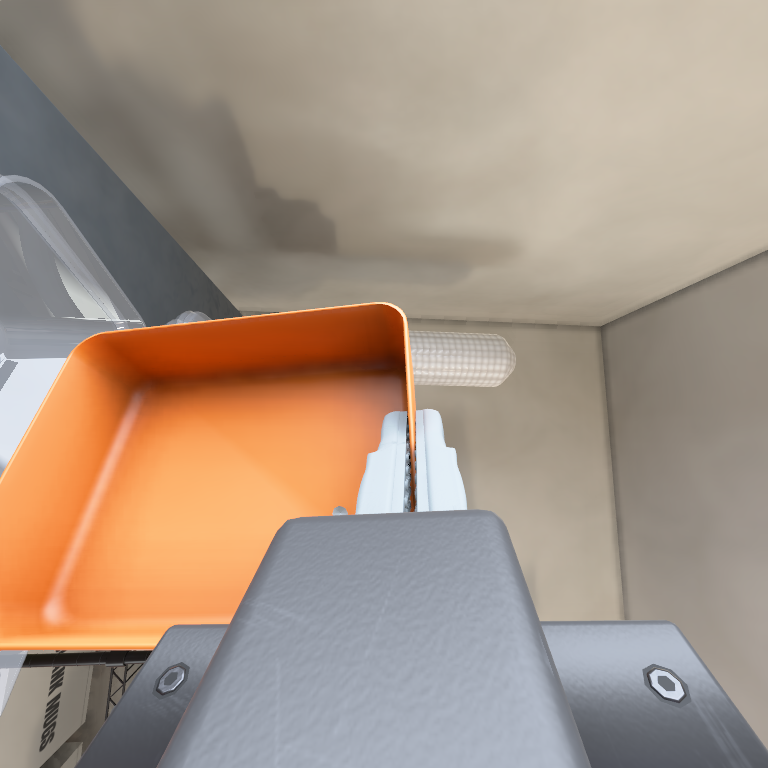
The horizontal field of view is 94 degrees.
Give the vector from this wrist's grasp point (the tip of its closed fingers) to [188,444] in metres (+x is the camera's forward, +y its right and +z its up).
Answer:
(0.036, -0.126, -0.015)

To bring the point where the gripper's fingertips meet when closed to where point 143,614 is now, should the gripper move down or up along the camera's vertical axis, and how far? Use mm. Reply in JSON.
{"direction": "down", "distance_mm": 84}

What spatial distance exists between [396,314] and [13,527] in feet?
0.642

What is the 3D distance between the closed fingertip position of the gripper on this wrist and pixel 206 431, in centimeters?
12.4

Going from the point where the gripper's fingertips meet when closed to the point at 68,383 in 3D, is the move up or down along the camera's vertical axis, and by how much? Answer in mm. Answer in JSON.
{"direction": "up", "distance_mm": 20}

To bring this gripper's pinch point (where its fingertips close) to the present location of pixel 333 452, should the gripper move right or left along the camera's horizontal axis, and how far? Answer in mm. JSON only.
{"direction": "left", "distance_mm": 41}

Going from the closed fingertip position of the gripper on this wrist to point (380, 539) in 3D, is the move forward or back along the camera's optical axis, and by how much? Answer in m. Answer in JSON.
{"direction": "back", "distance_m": 0.123}

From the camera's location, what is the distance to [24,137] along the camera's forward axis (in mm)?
291

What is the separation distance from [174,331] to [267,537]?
0.119 metres

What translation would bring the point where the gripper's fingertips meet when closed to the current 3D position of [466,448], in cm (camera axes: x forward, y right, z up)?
(142.3, 35.7, -27.0)

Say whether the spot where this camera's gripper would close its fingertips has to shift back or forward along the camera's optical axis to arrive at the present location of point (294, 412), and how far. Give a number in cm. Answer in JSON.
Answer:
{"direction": "forward", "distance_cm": 3.8}

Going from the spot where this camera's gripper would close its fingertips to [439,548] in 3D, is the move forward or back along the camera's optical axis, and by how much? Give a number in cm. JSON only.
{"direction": "back", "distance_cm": 12.5}

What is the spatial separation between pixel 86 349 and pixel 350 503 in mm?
167

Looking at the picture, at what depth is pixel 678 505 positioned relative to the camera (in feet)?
4.254

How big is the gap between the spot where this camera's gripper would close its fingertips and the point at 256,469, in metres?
0.089

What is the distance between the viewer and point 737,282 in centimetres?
111.7

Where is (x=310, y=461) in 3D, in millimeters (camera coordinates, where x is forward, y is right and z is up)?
(188, -39, -41)

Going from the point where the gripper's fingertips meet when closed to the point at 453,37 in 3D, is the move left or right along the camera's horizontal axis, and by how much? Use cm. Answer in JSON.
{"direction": "right", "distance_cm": 8.5}

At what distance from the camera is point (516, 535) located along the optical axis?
5.085 ft

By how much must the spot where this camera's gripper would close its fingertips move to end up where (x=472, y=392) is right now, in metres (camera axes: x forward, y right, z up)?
(1.466, 0.395, -0.019)
